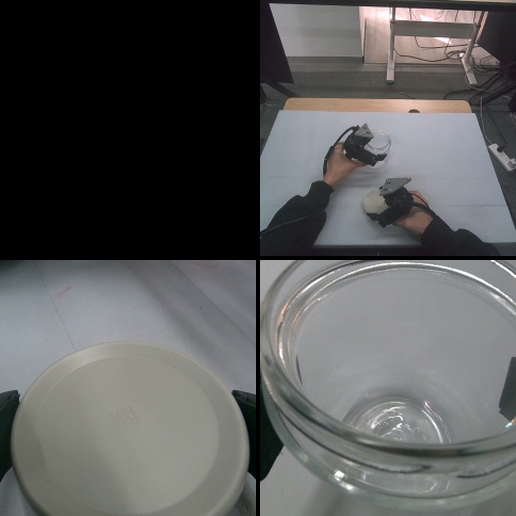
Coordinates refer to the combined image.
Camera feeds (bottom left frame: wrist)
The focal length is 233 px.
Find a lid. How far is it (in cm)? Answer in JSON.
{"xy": [127, 436], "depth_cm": 7.5}
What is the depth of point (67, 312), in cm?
14.8
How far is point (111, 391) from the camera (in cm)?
8.5
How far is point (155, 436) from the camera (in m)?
0.075
